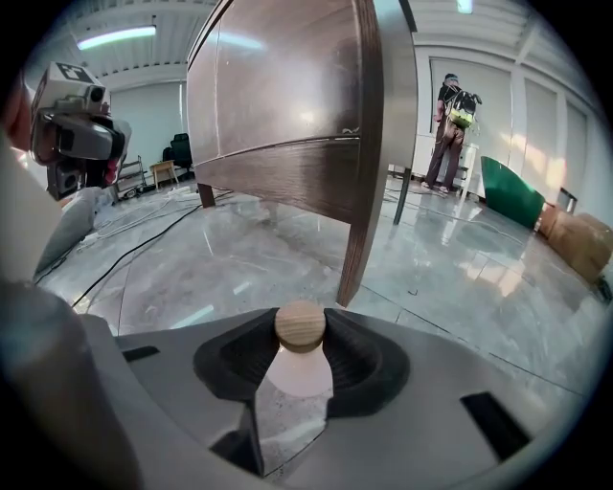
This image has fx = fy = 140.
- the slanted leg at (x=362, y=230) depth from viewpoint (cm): 14.2
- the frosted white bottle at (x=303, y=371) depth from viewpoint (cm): 13.9
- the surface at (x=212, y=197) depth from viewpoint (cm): 62.7
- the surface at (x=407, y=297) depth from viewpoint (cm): 22.1
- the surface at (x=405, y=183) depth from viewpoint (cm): 43.2
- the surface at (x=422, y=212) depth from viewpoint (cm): 62.1
